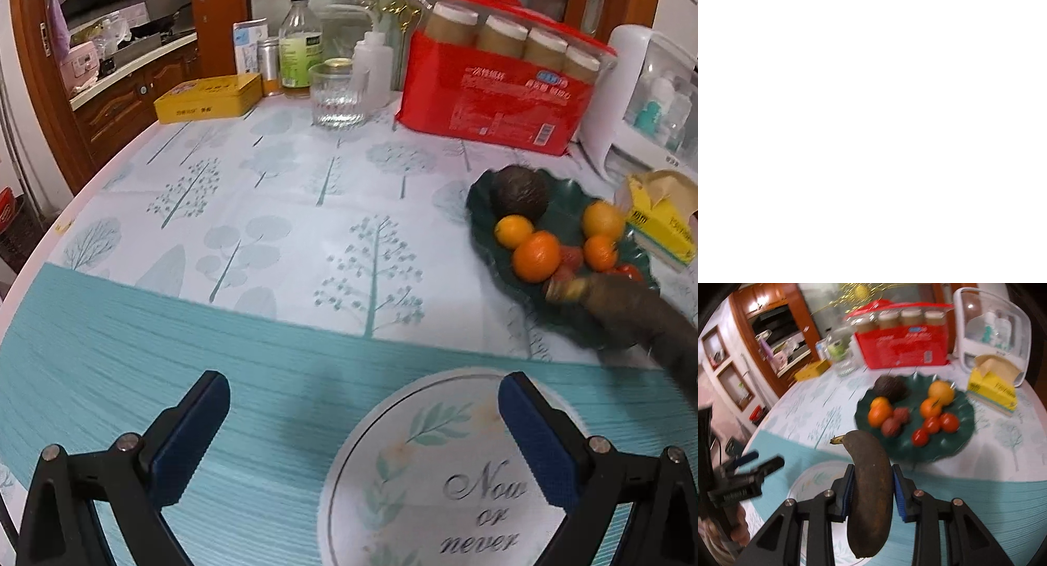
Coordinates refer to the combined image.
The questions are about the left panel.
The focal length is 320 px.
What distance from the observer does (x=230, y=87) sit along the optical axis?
0.426 m

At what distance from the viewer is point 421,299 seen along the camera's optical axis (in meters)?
0.247

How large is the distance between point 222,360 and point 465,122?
41.3cm

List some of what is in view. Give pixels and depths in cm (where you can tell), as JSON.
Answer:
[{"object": "round white placemat", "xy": [445, 493], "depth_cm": 16.1}, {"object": "tree-patterned tablecloth", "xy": [267, 222], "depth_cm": 29.7}, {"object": "yellow tissue box", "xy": [665, 228]}, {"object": "drinking glass", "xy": [335, 94]}]

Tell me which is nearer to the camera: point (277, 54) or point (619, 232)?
point (619, 232)

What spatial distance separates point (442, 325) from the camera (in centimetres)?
23.2

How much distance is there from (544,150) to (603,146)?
0.346 feet

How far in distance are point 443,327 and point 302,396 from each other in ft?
0.374

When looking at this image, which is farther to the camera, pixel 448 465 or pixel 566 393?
pixel 566 393

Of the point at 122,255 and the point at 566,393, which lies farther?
the point at 122,255

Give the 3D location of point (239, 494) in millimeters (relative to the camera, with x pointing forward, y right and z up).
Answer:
(158, -69, -130)

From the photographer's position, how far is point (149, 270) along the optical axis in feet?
0.850

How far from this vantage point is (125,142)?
3.523 ft

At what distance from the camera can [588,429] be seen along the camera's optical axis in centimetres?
17.5

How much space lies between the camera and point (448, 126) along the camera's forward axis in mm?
395

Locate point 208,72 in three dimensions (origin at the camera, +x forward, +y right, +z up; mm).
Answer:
(552, -316, 469)

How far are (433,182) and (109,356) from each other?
0.366 m

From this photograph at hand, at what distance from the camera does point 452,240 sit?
11.31 inches
